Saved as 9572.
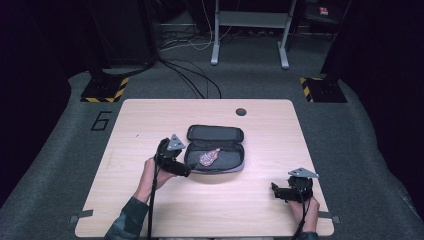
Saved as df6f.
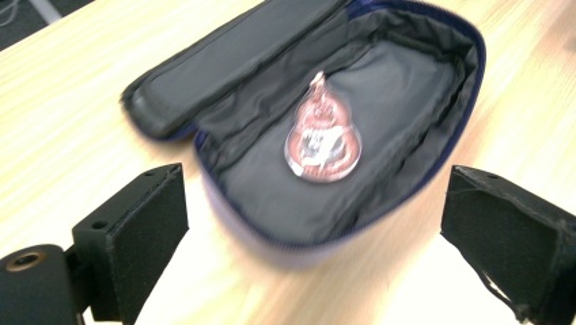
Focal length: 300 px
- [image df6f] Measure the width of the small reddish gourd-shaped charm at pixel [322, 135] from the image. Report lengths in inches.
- 2.1 inches.
